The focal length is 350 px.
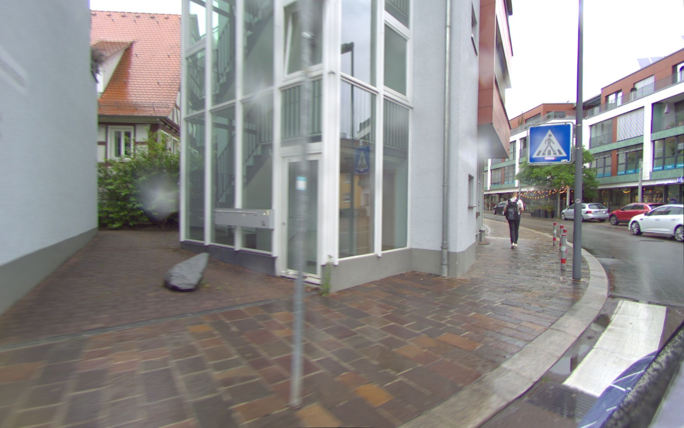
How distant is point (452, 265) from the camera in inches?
277

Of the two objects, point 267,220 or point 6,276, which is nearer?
point 6,276

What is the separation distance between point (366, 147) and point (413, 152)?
1.54 metres

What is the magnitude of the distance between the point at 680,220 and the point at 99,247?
20.3m

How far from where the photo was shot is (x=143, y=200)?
12.6 metres

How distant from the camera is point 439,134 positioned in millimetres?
7207

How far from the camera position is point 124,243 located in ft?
30.8

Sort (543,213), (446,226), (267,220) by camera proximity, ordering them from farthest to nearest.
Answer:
(543,213), (446,226), (267,220)

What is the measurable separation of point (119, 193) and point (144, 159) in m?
1.41

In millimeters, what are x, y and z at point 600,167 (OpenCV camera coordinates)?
(22727, -3510, 30596)

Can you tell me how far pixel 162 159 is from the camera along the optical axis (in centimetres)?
1324

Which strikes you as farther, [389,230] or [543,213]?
[543,213]

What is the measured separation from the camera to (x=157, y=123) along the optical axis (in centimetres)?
1445

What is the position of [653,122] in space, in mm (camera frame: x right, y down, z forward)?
(24757, -6596, 27681)

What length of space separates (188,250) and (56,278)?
3089mm

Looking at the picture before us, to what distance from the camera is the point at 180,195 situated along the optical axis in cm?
871

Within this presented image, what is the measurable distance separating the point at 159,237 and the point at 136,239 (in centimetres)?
79

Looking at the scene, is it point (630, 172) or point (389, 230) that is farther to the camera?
point (630, 172)

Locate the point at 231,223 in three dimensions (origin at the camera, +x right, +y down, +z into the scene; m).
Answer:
(-2.14, 0.26, 7.11)

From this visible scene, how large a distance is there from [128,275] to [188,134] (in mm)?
4059

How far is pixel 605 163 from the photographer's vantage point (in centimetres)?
3568

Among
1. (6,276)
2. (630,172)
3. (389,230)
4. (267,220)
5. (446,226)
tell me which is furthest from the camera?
(630,172)

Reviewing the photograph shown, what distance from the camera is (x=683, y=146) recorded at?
83.3 feet
